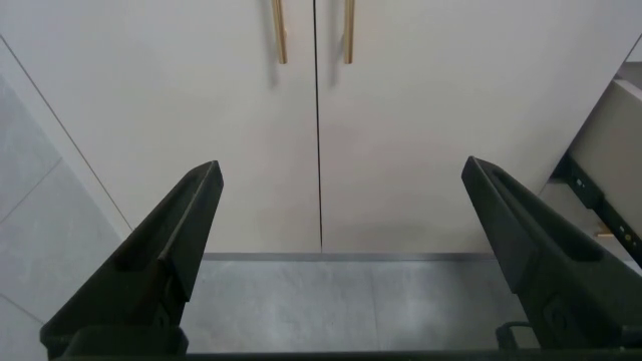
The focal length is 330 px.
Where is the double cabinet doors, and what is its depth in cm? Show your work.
Pixel: (321, 130)
Endpoints: (64, 126), (580, 126)
Size in the image = 580 - 64 = 516 px
Actual size ≈ 69.8 cm
Depth = focal length * actual size / size in the image = 330 * 69.8 / 516 = 44.6 cm
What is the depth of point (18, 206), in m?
0.431
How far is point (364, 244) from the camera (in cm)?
60.8
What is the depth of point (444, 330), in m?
0.643
